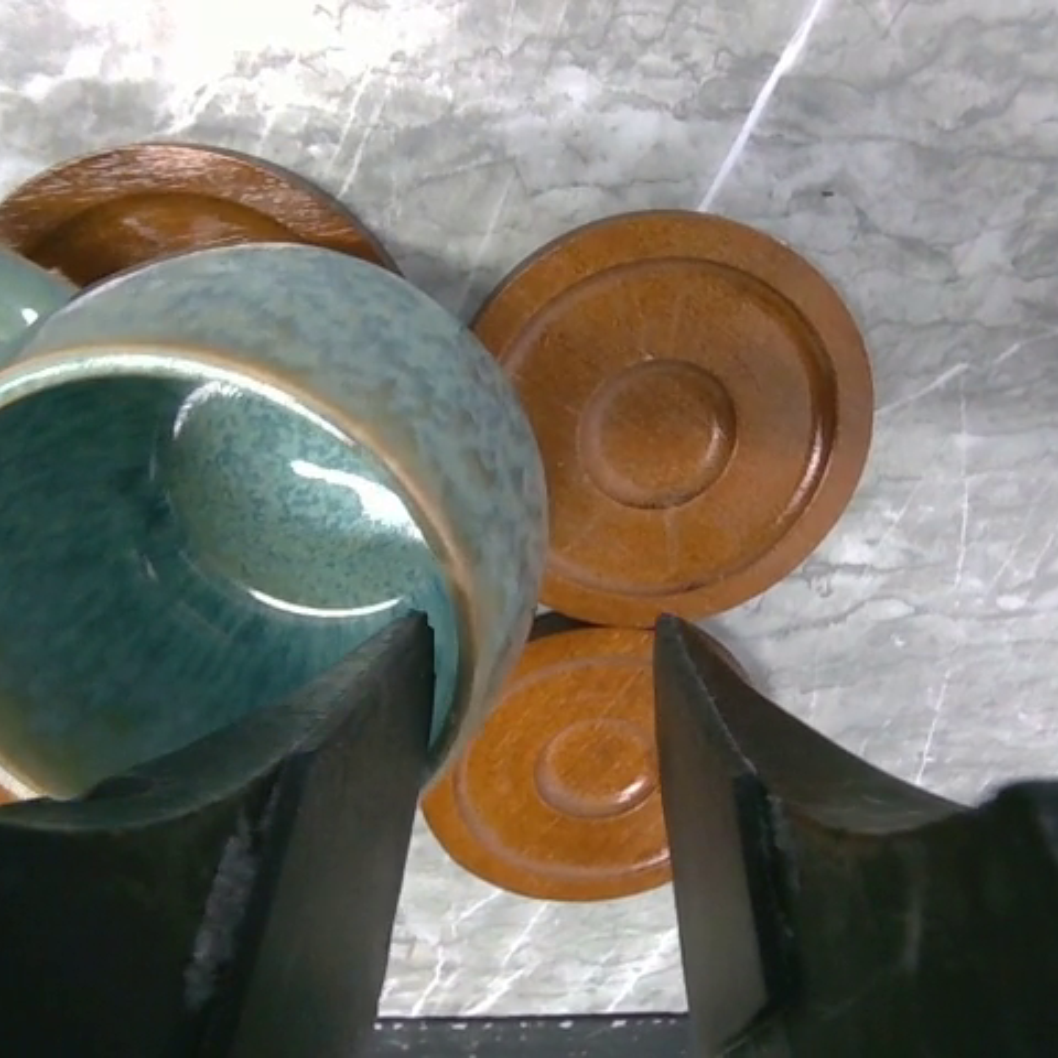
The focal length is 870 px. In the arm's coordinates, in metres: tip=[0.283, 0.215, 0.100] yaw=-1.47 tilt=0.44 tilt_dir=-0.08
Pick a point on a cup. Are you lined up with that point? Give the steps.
Cup: pixel (166, 497)
Going straight down, the gripper lands at: (540, 621)
Error right in the image ≈ -0.079 m
Error up in the image ≈ 0.005 m
Image right, in the arm's axes = (cos(yaw), sin(yaw)) = (cos(-1.47), sin(-1.47)) = (0.101, -0.995)
Image up, in the arm's axes = (-sin(yaw), cos(yaw)) = (0.995, 0.101)
Move = error right * image right + error up * image up = -0.079 * (0.101, -0.995) + 0.005 * (0.995, 0.101) = (-0.003, 0.079) m
Goal = tip + move = (0.283, 0.215) + (-0.003, 0.079) = (0.280, 0.294) m
Distance to move = sqrt((-0.003)^2 + 0.079^2) = 0.079 m
Lined up (within 0.02 m)? 0.079 >= 0.02, so no
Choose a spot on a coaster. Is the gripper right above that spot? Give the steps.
Coaster: pixel (684, 362)
Going straight down, the gripper lands at: (540, 621)
Error right in the image ≈ 0.040 m
Error up in the image ≈ 0.024 m
Image right, in the arm's axes = (cos(yaw), sin(yaw)) = (cos(-1.47), sin(-1.47)) = (0.101, -0.995)
Image up, in the arm's axes = (-sin(yaw), cos(yaw)) = (0.995, 0.101)
Move = error right * image right + error up * image up = 0.040 * (0.101, -0.995) + 0.024 * (0.995, 0.101) = (0.028, -0.037) m
Goal = tip + move = (0.283, 0.215) + (0.028, -0.037) = (0.311, 0.178) m
Distance to move = sqrt(0.028^2 + (-0.037)^2) = 0.046 m
Lined up (within 0.02 m)? 0.046 >= 0.02, so no
